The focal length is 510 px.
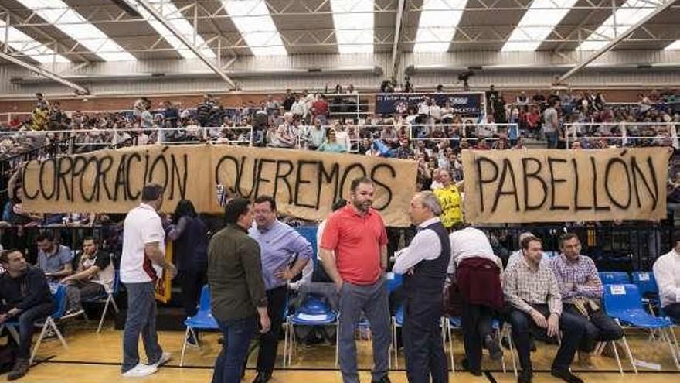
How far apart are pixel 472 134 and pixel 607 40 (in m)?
9.56

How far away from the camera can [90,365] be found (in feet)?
19.0

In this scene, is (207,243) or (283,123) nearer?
(207,243)

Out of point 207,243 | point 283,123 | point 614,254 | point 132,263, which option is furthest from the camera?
point 283,123

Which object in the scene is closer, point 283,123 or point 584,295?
point 584,295

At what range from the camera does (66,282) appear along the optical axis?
280 inches

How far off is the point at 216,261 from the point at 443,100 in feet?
48.1

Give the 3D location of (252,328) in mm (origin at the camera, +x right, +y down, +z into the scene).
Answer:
(-718, 1119, 4137)

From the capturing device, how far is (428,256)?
13.9ft

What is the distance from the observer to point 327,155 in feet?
23.7

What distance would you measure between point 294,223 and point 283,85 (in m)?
16.8

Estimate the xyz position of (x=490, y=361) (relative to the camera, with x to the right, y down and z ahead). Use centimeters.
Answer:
(176, 200, 594)

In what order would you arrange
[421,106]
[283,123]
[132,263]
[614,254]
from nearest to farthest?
1. [132,263]
2. [614,254]
3. [283,123]
4. [421,106]

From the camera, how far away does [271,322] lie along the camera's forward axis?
5.11 m

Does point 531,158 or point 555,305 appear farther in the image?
point 531,158

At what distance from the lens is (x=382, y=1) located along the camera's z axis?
18.4 metres

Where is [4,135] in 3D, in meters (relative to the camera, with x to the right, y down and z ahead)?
(-10.49, -1.74, 15.80)

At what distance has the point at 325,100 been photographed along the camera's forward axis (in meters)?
17.8

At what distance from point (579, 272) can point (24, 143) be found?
44.2 ft

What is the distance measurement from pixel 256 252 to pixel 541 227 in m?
5.56

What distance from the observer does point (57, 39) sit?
21.9 metres

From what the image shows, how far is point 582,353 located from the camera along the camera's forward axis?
20.4 feet

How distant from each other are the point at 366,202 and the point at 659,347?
480 centimetres
